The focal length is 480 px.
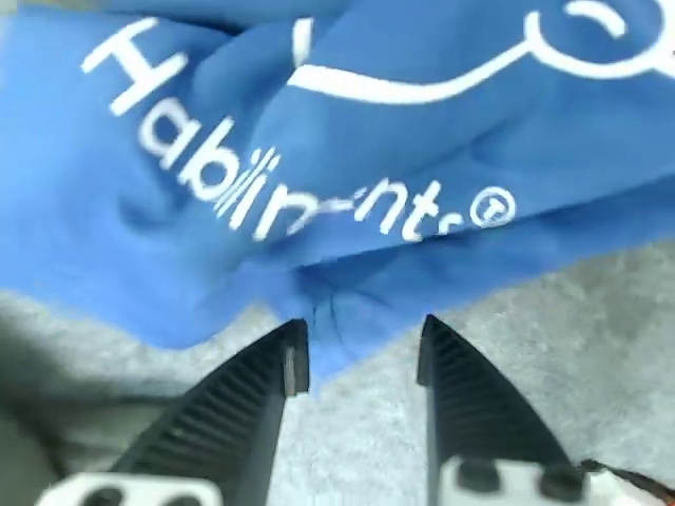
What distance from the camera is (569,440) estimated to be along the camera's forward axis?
21.3 centimetres

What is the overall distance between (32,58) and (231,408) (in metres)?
0.099

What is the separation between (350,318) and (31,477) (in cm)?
11.5

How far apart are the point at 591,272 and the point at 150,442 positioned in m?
0.149

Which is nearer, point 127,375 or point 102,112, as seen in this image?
point 102,112

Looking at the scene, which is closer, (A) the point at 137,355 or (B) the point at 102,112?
(B) the point at 102,112

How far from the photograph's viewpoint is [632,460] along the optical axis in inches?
8.83

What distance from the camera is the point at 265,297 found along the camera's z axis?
0.543 ft

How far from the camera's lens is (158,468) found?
0.264 ft

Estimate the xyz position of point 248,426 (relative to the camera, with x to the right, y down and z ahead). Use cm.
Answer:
(-1.5, 3.4, 9.2)

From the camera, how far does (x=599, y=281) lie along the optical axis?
0.554 ft

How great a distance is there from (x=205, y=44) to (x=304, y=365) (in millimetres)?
86

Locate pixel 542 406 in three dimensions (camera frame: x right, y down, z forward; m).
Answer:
(0.089, 0.066, 0.201)

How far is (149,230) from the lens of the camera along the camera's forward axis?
0.448 ft

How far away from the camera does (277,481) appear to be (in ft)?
0.711

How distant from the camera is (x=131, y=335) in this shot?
0.169m

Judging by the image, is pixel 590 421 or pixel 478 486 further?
pixel 590 421

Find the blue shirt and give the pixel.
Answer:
(348,190)
